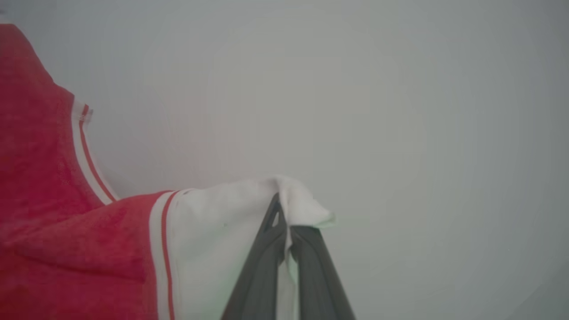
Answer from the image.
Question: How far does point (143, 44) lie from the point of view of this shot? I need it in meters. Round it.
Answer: 0.28 m

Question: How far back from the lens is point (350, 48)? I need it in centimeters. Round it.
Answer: 26 cm

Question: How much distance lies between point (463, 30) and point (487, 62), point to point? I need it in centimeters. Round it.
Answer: 5 cm

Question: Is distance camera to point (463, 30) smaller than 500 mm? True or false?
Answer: True

